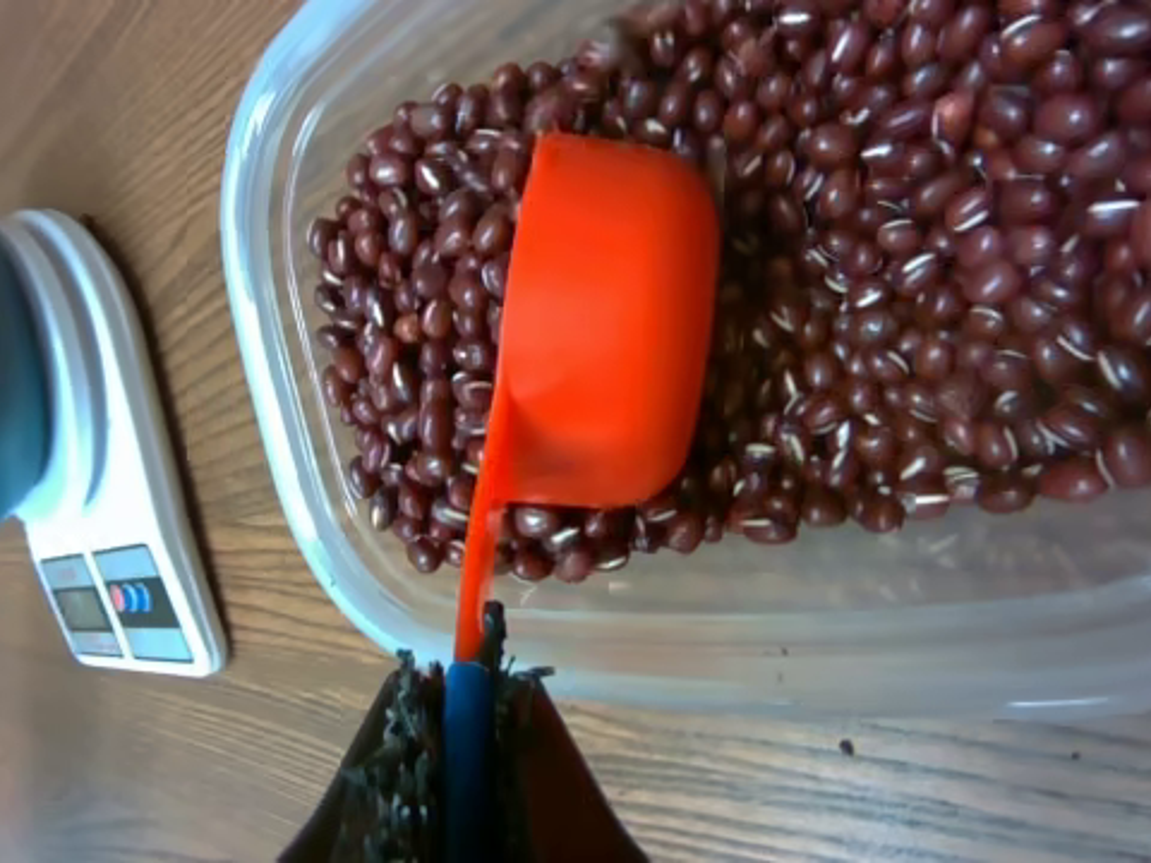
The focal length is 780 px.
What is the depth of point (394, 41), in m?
0.13
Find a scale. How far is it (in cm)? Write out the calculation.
Position in the image: (101, 511)
Edges: (24, 211), (144, 670)
Apparent size = sqrt((144 - 24)**2 + (670 - 211)**2) = 474 px
Physical size ~ 21.3 cm
Depth = focal length * physical size / apparent size = 780 * 21.3 / 474 = 35.1 cm
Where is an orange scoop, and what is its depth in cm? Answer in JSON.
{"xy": [615, 260], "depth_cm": 11.2}
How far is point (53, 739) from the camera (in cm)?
52.0
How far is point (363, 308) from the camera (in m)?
0.15
